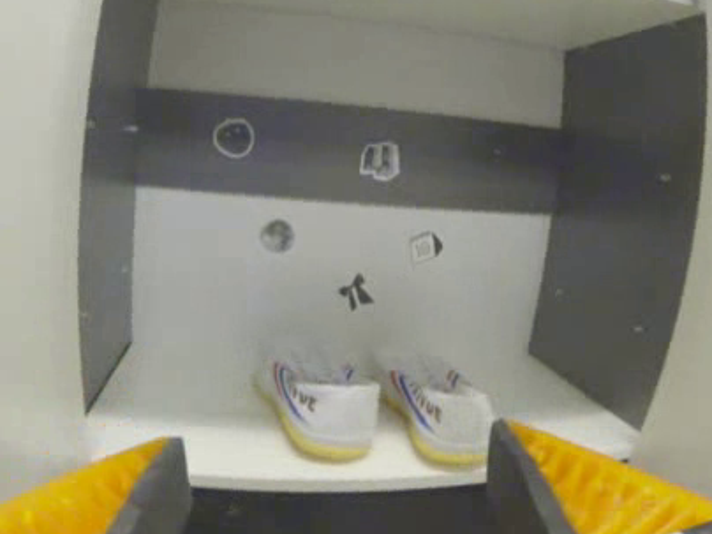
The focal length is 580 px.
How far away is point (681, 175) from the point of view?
1.397ft

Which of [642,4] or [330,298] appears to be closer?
[642,4]

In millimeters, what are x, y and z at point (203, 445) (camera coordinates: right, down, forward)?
(-134, 190, 482)

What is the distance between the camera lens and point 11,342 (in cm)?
26.6

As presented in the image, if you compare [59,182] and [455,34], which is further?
[455,34]

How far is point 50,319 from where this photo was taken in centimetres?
32.3

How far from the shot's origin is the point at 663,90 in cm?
43.5

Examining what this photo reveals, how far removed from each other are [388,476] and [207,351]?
26.7 centimetres

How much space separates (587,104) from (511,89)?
9.7cm

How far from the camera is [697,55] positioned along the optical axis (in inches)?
14.97

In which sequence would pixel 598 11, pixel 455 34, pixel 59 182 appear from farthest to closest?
pixel 455 34 → pixel 598 11 → pixel 59 182

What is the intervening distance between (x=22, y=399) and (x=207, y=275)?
33.0 cm

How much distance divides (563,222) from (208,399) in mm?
460

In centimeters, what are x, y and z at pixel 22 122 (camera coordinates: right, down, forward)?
(-17.3, -7.8, 24.5)

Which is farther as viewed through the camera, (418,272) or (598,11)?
(418,272)

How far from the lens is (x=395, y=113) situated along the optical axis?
605mm

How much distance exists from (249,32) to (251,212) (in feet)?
0.73

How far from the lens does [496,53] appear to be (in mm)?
601

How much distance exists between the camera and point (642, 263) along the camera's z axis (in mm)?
487

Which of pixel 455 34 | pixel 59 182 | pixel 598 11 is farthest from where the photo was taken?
pixel 455 34

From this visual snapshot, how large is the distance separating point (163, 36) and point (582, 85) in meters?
0.47

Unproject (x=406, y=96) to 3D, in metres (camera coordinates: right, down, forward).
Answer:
(0.058, -0.215, 0.602)

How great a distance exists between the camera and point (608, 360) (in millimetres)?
537
